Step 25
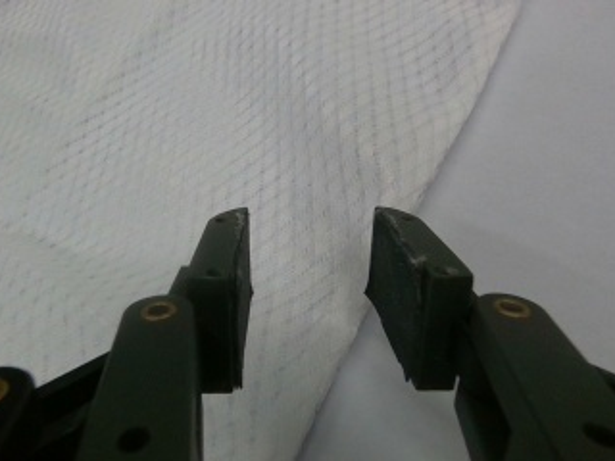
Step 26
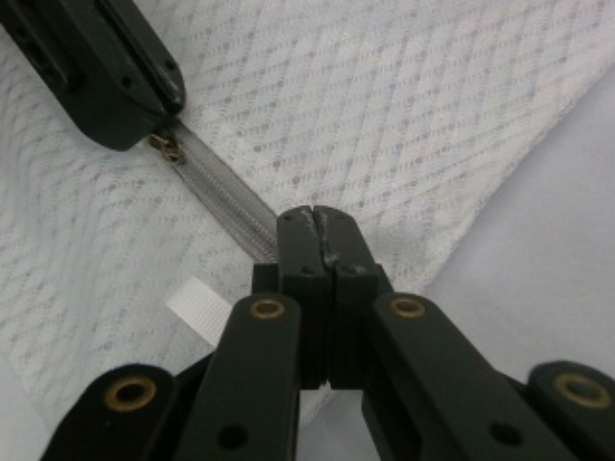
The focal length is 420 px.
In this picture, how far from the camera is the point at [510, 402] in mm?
51 mm.
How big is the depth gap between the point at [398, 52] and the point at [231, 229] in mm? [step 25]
76 mm.
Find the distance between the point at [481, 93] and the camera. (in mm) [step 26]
125 mm.
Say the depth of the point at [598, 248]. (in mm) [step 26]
107 mm.
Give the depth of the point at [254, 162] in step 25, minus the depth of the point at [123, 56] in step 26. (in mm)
61 mm.
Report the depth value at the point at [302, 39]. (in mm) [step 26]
141 mm.
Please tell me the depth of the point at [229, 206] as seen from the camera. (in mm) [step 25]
151 mm.
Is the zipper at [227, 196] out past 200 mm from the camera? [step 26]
No.
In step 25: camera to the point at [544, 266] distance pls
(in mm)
125 mm.
